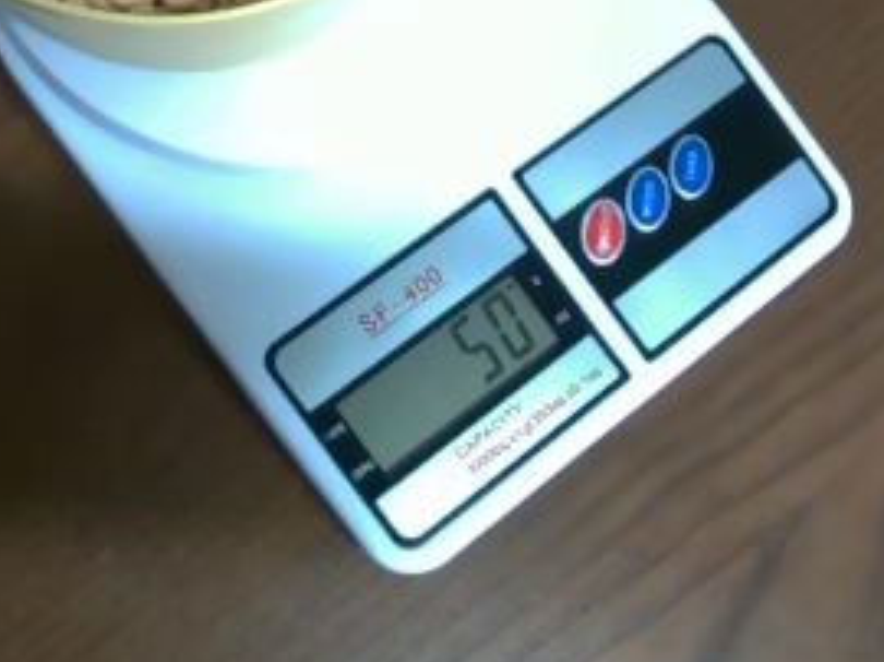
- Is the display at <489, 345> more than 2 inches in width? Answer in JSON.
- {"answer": false}
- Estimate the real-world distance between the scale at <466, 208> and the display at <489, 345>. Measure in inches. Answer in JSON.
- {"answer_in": 1.3}
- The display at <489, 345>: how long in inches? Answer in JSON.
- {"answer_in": 2.0}
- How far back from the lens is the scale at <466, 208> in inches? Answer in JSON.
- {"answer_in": 9.7}
